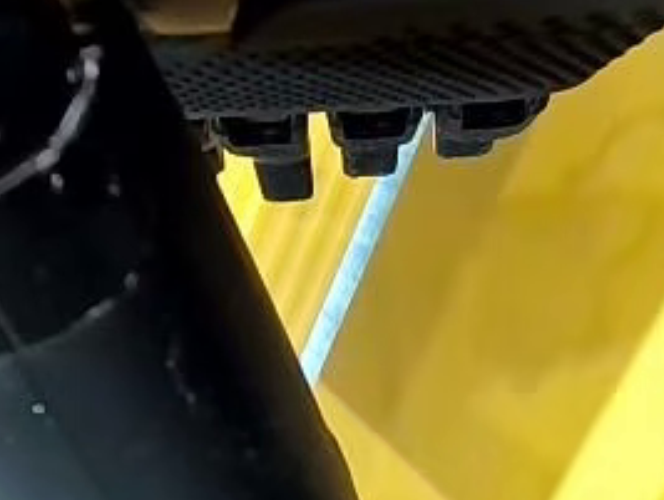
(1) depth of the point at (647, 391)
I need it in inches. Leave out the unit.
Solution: 21.2
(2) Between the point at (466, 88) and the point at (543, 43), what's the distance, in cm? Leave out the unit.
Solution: 1.2
